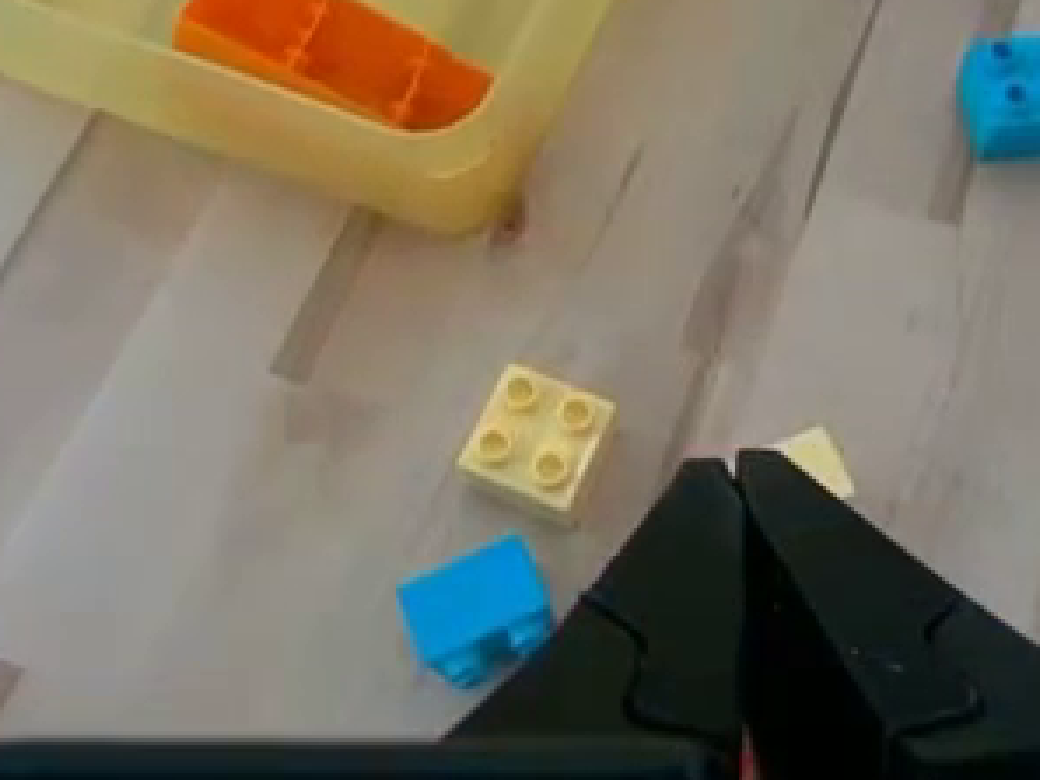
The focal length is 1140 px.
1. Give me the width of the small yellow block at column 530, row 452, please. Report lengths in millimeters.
approx. 32 millimeters
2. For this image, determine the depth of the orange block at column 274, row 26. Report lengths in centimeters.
approx. 31.1 centimeters
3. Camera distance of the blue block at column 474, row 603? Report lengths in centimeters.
approx. 26.5 centimeters
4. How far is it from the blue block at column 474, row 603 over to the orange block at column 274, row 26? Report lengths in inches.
approx. 6.5 inches
